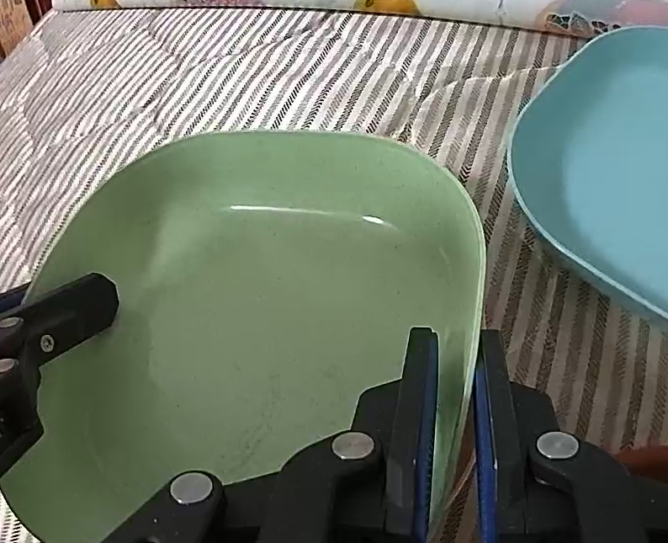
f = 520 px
Of the surface at <246, 430> and the surface at <249, 542>, is the latter farther from the camera?
no

Of the surface at <290, 81> and the surface at <396, 147>, is the latter farther from the camera?
no

Of the surface at <336, 81> and the surface at <638, 88>, is the latter farther from the camera?
no

What's the camera's distance to the surface at <387, 465> in inches?
about 3.1 inches

Next, the distance between the surface at <249, 542> and the surface at <638, 88>. [inches]
about 8.9 inches

